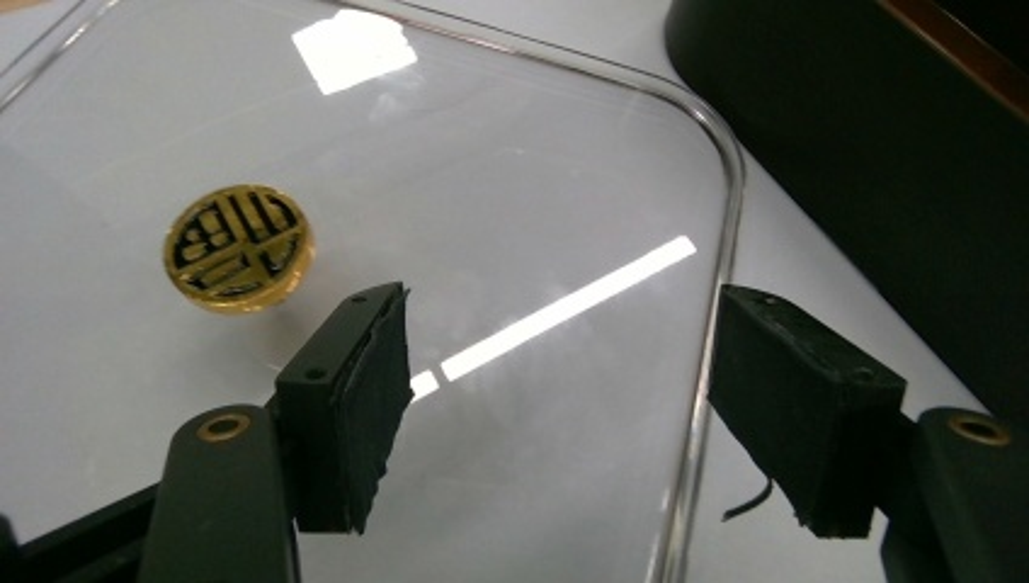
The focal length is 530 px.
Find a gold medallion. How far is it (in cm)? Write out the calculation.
Location: (241, 244)
Edge pixels: (163, 259), (312, 238)
Size in the image = sqrt((312 - 163)**2 + (259 - 238)**2) = 150 px
True size ~ 3.4 cm
Depth = focal length * true size / size in the image = 530 * 3.4 / 150 = 12.0 cm
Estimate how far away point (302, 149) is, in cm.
18.2
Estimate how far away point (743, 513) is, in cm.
14.1
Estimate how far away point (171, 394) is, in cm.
14.5
